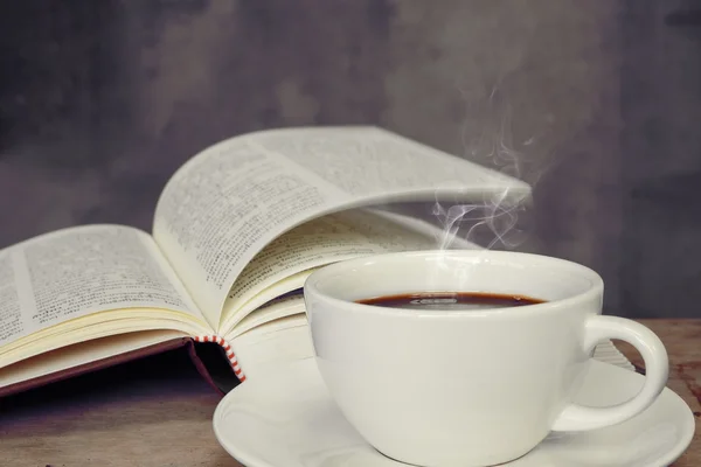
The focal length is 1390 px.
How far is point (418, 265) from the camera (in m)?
0.485
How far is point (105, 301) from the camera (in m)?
0.555
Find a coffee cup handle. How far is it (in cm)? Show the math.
Location: (651, 374)
Edges: (590, 429), (645, 327)
Span in pixels = sqrt((645 - 590)**2 + (429 - 327)**2) = 116 px
True span ~ 3.6 cm
Distance from the camera = focal length * true span / span in pixels = 1390 * 3.6 / 116 = 43.1 cm
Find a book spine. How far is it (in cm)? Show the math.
Location: (228, 354)
Edges: (208, 335), (244, 380)
Span in pixels = sqrt((244 - 208)**2 + (380 - 335)**2) = 58 px
True span ~ 2.2 cm
Distance from the camera = focal length * true span / span in pixels = 1390 * 2.2 / 58 = 52.7 cm
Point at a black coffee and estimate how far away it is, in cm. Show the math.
Location: (450, 301)
Edges: (356, 301), (543, 301)
Span in pixels = 543 - 356 = 187 px
True span ~ 6.4 cm
Distance from the camera = focal length * true span / span in pixels = 1390 * 6.4 / 187 = 47.6 cm
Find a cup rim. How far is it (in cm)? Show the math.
Location: (455, 313)
Edges: (305, 285), (602, 285)
Span in pixels = 602 - 305 = 297 px
True span ~ 9.6 cm
Distance from the camera = focal length * true span / span in pixels = 1390 * 9.6 / 297 = 44.9 cm
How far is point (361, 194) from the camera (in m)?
0.591
